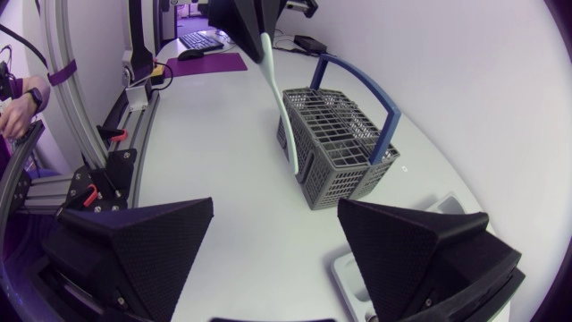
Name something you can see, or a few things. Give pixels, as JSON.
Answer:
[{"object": "pale green utensil", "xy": [279, 98]}]

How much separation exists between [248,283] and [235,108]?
439 millimetres

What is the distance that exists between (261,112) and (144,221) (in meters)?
0.52

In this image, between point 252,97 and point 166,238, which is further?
point 252,97

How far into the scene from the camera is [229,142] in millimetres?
446

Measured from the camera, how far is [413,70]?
621 millimetres

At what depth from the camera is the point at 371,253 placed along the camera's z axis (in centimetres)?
7.3

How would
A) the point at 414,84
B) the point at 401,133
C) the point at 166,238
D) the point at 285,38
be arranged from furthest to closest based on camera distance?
1. the point at 285,38
2. the point at 414,84
3. the point at 401,133
4. the point at 166,238

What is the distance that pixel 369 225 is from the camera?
77 millimetres

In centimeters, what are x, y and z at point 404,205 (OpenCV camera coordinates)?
(27.9, 12.0, 37.5)

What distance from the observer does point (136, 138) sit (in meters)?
0.36

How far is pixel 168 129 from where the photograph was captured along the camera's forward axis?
0.45 meters

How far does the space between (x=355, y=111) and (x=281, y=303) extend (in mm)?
368

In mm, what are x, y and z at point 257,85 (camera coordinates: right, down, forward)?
(-68, -223, 669)

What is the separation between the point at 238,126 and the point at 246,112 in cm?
6.8

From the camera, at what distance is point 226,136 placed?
1.505ft

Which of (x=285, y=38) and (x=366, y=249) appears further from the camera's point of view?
(x=285, y=38)

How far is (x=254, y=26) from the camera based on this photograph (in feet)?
0.44
